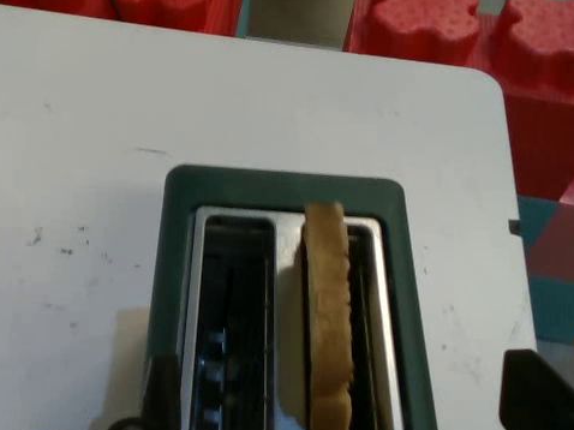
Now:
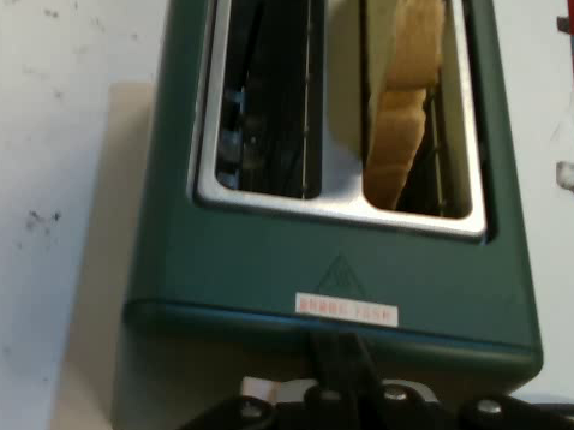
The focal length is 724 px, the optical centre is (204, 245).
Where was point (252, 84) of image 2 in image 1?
[233, 325]
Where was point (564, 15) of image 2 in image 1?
[516, 217]
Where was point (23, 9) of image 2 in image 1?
[43, 248]
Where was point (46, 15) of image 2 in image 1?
[62, 253]
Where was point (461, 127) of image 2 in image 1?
[388, 395]
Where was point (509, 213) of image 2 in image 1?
out of view
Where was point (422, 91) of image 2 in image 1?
[345, 382]
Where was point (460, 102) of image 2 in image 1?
[386, 372]
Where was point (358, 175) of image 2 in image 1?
out of view
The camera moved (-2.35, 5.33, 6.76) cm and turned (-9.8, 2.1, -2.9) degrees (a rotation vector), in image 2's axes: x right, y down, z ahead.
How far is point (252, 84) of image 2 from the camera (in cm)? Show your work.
Match in image 1: (233, 325)
Lens distortion: small
Corrected for the turn = (233, 325) rotated by (9.8, -2.1, 2.9) degrees = (205, 201)
Disparity in y = 201 - 84 = 117 px
Pixels from centre = 201 - 245 = -44 px
Depth = (focal length × move down - pixels from centre × move ahead) / disparity = (724 × 5.33 - (-44) × 6.76) / 117 = (3858.92 - (-297.44)) / 117 = 4156.36 / 117 = 35.5 cm
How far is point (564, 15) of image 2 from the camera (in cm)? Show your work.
Match in image 1: (516, 217)
Lens distortion: small
Corrected for the turn = (516, 217) rotated by (9.8, -2.1, 2.9) degrees = (495, 108)
Disparity in y = 108 - 15 = 93 px
Pixels from centre = 108 - 245 = -137 px
Depth = (focal length × move down - pixels from centre × move ahead) / disparity = (724 × 5.33 - (-137) × 6.76) / 93 = (3858.92 - (-926.12)) / 93 = 4785.04 / 93 = 51.5 cm
